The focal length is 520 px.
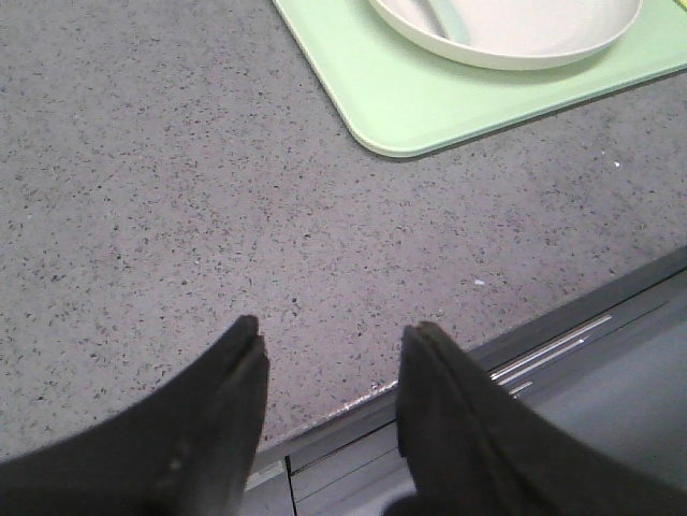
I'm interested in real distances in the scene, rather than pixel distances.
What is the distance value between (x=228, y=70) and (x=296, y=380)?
22.7 centimetres

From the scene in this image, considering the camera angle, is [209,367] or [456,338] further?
[456,338]

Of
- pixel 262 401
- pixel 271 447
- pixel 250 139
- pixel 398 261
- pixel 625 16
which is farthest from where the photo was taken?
pixel 625 16

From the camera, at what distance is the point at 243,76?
371mm

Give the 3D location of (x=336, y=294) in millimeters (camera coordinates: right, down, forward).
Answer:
(-4, 32, 285)

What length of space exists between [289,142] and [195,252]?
96 millimetres

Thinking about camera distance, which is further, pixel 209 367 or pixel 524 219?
pixel 524 219

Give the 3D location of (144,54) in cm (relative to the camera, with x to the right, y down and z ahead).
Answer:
(-14.3, -12.8, 37.9)

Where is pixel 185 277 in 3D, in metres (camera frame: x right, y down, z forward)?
(-0.086, 0.024, 0.286)

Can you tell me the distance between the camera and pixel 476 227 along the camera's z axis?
1.029ft

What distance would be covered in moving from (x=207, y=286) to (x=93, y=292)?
0.191 feet

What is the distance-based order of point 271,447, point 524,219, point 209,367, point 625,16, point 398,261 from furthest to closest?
point 625,16, point 524,219, point 398,261, point 271,447, point 209,367

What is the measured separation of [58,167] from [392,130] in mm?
208

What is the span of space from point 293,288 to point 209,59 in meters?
0.193

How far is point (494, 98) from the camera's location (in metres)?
0.368

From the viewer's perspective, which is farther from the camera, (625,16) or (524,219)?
(625,16)

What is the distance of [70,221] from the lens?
0.301 m

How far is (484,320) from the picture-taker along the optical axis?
11.09 inches

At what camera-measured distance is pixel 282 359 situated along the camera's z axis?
26.4 cm

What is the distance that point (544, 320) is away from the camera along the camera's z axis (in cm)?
28.8

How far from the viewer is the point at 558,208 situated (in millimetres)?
325

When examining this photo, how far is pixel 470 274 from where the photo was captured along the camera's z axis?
29.6cm

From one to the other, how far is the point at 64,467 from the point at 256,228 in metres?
0.244
